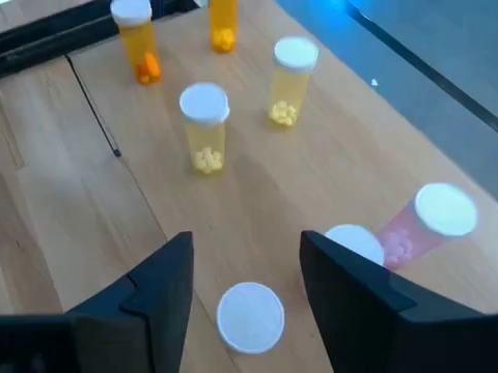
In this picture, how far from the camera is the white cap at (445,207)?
14.8 cm.
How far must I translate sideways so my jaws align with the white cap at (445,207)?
Right by 9.0 cm.
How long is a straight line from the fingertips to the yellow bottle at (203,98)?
10.0 cm.
